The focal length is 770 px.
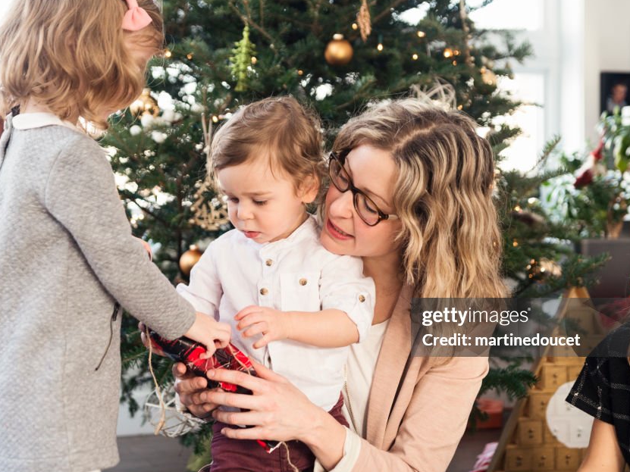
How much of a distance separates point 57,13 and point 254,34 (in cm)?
115

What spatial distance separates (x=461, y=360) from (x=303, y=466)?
334mm

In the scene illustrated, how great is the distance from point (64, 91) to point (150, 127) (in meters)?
0.92

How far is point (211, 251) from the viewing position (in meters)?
1.44

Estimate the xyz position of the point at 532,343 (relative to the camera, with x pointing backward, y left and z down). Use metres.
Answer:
(-2.46, -0.70, 0.35)

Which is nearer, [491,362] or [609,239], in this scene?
[491,362]

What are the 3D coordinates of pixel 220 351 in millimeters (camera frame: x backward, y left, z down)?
(-1183, 146, 179)

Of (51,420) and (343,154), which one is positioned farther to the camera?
(343,154)

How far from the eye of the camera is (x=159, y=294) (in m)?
1.06

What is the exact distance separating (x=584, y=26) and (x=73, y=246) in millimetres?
3808

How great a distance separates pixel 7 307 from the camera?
1061 mm

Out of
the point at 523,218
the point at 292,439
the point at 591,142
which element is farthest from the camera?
the point at 591,142

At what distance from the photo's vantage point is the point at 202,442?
6.96ft

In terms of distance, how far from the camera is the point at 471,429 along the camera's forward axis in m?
2.39

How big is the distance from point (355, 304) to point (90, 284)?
456mm

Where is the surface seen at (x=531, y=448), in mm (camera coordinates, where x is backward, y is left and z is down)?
(-2443, -695, 685)

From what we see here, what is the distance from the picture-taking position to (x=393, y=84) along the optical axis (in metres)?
2.10

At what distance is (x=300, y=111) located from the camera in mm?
1463

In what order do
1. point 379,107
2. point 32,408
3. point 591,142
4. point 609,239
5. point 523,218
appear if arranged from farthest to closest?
1. point 591,142
2. point 609,239
3. point 523,218
4. point 379,107
5. point 32,408

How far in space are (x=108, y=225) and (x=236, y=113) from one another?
0.48 m

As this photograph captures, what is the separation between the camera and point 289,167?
137 centimetres

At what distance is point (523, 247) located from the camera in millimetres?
2174

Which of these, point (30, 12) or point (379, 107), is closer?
point (30, 12)
